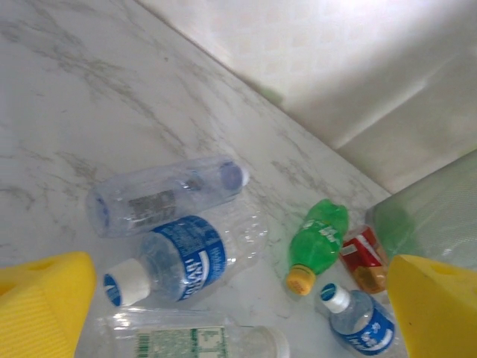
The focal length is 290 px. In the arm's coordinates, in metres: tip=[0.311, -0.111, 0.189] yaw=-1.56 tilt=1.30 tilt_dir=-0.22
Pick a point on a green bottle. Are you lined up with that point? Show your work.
Green bottle: pixel (320, 242)
Going straight down, the gripper lands at: (80, 345)
Offset right in the picture: about 0.225 m
Offset up in the picture: about 0.134 m
Picture right, in the arm's axes = (cos(yaw), sin(yaw)) = (cos(-1.56), sin(-1.56)) = (0.011, -1.000)
Picture up, in the arm's axes = (-sin(yaw), cos(yaw)) = (1.000, 0.011)
Move = offset right * picture right + offset up * picture up = 0.225 * (0.011, -1.000) + 0.134 * (1.000, 0.011) = (0.136, -0.224) m
Target = tip + move = (0.311, -0.111) + (0.136, -0.224) = (0.447, -0.335) m
Length of the move = sqrt(0.136^2 + (-0.224)^2) = 0.262 m
Lined up (within 0.02 m)? 0.262 >= 0.02, so no
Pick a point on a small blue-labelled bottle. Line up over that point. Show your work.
Small blue-labelled bottle: pixel (358, 317)
Going straight down, the gripper lands at: (80, 345)
Offset right in the picture: about 0.282 m
Offset up in the picture: about 0.056 m
Picture right, in the arm's axes = (cos(yaw), sin(yaw)) = (cos(-1.56), sin(-1.56)) = (0.011, -1.000)
Picture up, in the arm's axes = (-sin(yaw), cos(yaw)) = (1.000, 0.011)
Move = offset right * picture right + offset up * picture up = 0.282 * (0.011, -1.000) + 0.056 * (1.000, 0.011) = (0.059, -0.281) m
Target = tip + move = (0.311, -0.111) + (0.059, -0.281) = (0.370, -0.392) m
Length of the move = sqrt(0.059^2 + (-0.281)^2) = 0.287 m
Lined up before moving (within 0.02 m)? 0.287 >= 0.02, so no
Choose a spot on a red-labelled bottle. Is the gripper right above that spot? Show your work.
Red-labelled bottle: pixel (361, 261)
Going straight down, the gripper lands at: (80, 345)
Offset right in the picture: about 0.346 m
Offset up in the picture: about 0.147 m
Picture right, in the arm's axes = (cos(yaw), sin(yaw)) = (cos(-1.56), sin(-1.56)) = (0.011, -1.000)
Picture up, in the arm's axes = (-sin(yaw), cos(yaw)) = (1.000, 0.011)
Move = offset right * picture right + offset up * picture up = 0.346 * (0.011, -1.000) + 0.147 * (1.000, 0.011) = (0.151, -0.344) m
Target = tip + move = (0.311, -0.111) + (0.151, -0.344) = (0.462, -0.455) m
Length of the move = sqrt(0.151^2 + (-0.344)^2) = 0.376 m
Lined up (within 0.02 m)? 0.376 >= 0.02, so no
